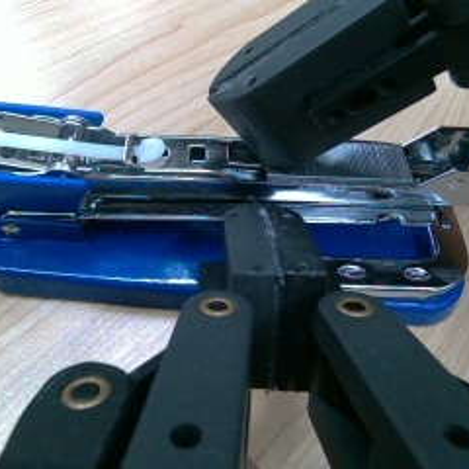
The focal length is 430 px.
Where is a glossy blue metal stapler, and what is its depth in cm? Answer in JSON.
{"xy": [108, 200], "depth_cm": 10.6}
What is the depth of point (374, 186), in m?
0.107
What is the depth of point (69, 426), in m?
0.037
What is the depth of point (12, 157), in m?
0.098
